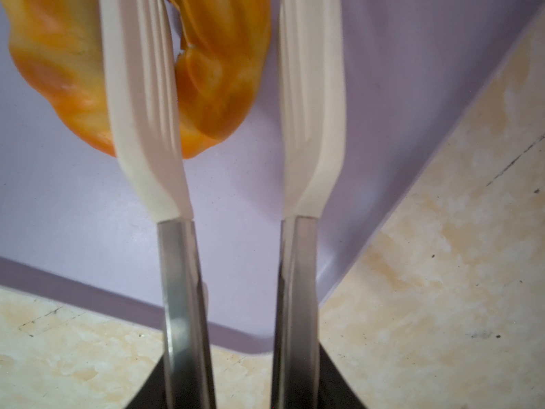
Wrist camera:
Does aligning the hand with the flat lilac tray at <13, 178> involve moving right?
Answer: No.
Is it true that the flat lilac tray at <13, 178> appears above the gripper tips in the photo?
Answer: Yes.
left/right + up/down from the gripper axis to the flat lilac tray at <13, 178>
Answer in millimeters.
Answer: 123 millimeters to the left; 41 millimeters up.
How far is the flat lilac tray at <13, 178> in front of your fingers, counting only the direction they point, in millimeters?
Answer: 57 millimeters.
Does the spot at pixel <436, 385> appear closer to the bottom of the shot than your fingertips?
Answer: Yes.
